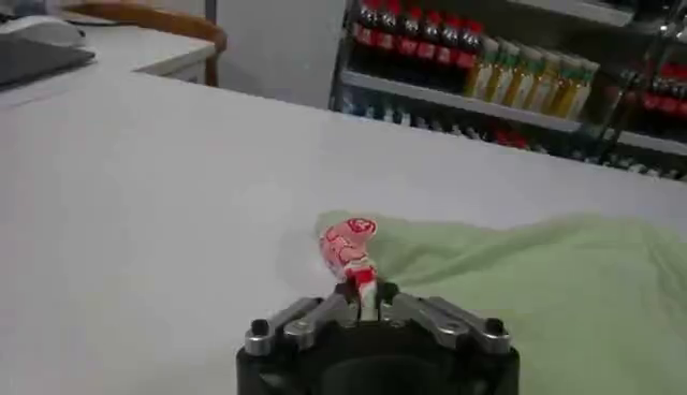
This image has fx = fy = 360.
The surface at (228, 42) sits 172.8 cm from the camera.
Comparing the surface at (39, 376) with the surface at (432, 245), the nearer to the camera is the surface at (39, 376).
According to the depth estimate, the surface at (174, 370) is 16.5 cm from the camera.
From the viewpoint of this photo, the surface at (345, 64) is 123.9 cm away.
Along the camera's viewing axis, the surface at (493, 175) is 46.1 cm out.
